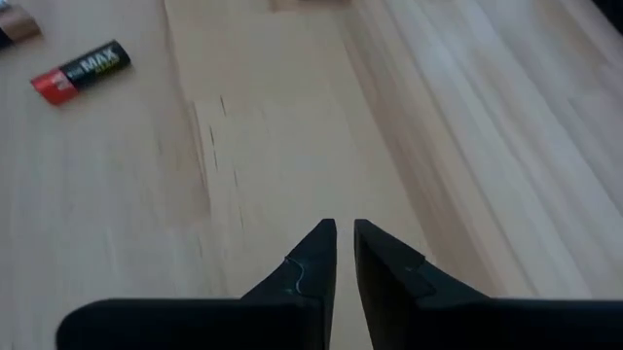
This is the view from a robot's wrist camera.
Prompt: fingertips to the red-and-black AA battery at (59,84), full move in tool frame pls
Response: left by 14.7 cm, up by 4.4 cm and forward by 7.8 cm

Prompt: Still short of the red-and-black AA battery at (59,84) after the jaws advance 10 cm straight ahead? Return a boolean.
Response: false

